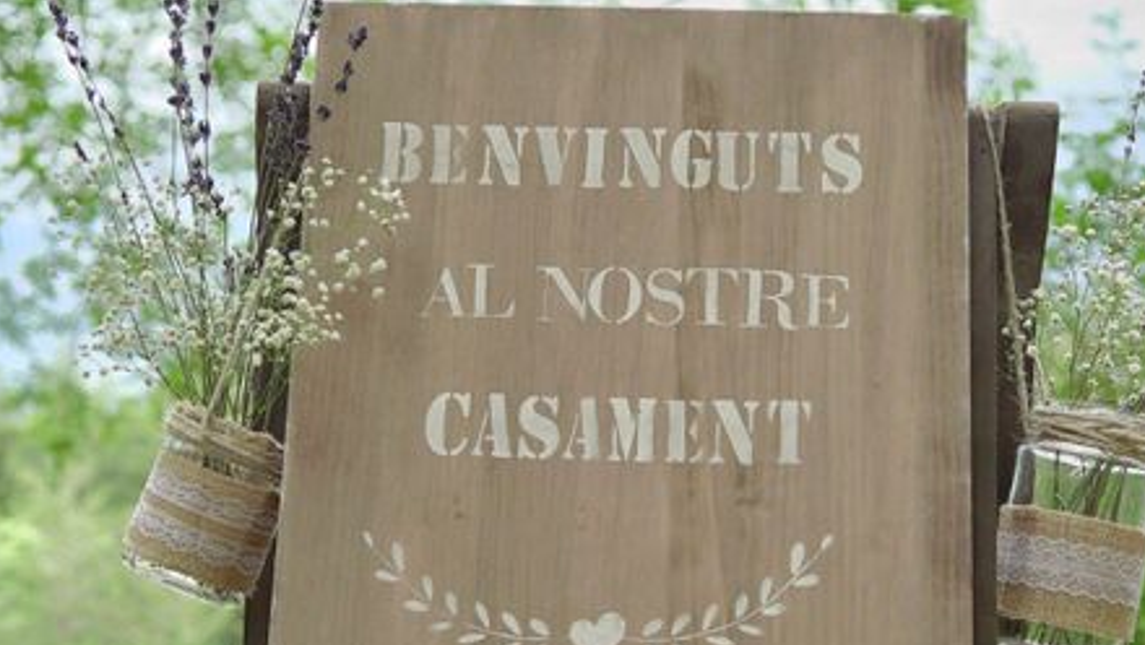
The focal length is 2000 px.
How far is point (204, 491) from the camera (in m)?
1.759
